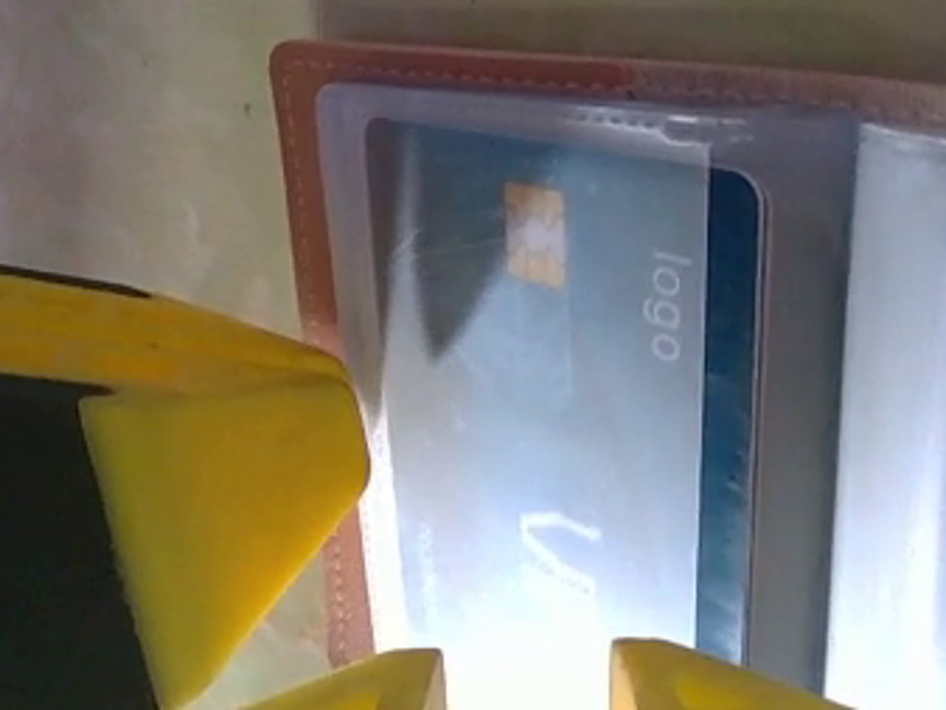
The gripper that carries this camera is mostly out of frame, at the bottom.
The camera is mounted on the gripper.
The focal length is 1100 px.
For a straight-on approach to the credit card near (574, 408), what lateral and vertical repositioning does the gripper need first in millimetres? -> Right 5 mm / up 8 mm
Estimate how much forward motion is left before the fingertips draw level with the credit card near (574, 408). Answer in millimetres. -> ~33 mm
